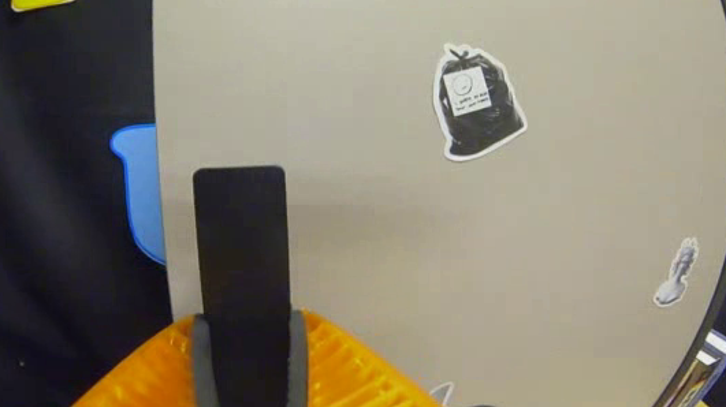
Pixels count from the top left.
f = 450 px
farther from camera: point (56, 161) than point (609, 141)?
[A] Yes
[B] No
A
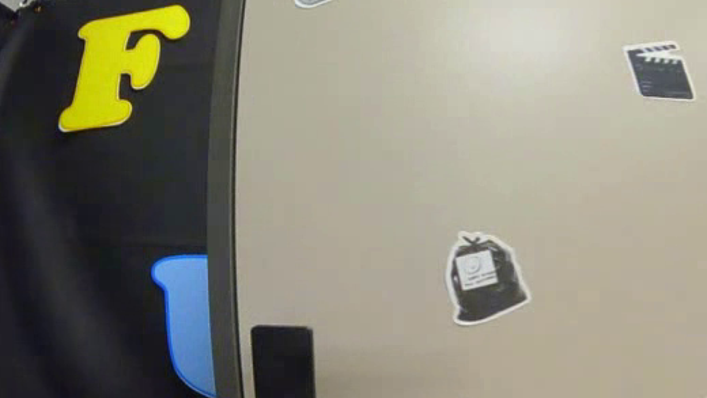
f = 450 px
farther from camera: point (182, 87) than point (438, 97)?
[A] No
[B] Yes
B
